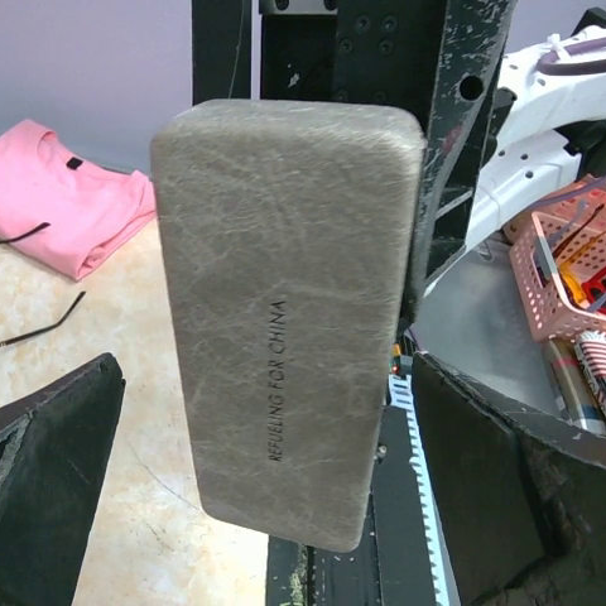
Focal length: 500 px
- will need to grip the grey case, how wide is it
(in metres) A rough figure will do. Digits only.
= 0.06
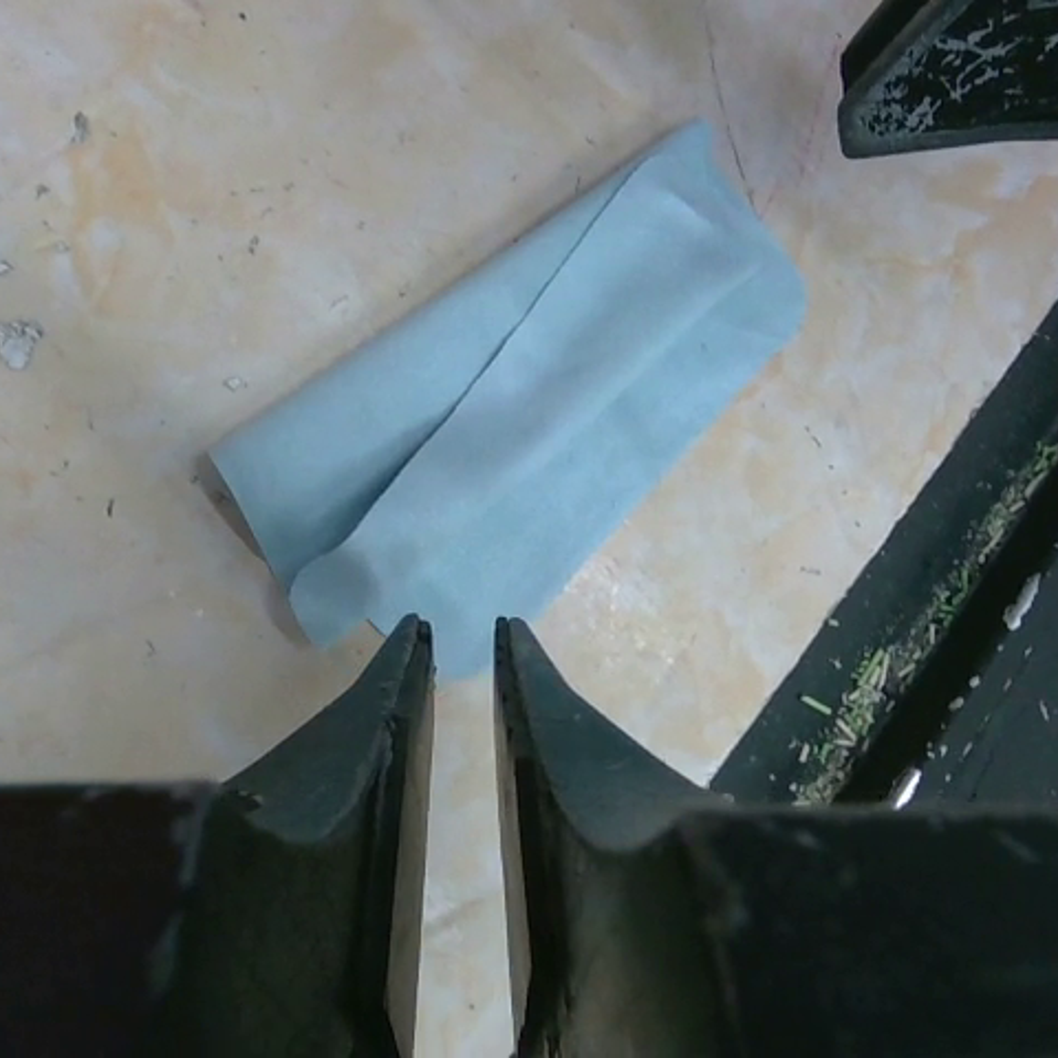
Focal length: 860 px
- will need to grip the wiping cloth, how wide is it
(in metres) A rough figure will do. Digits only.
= 0.06
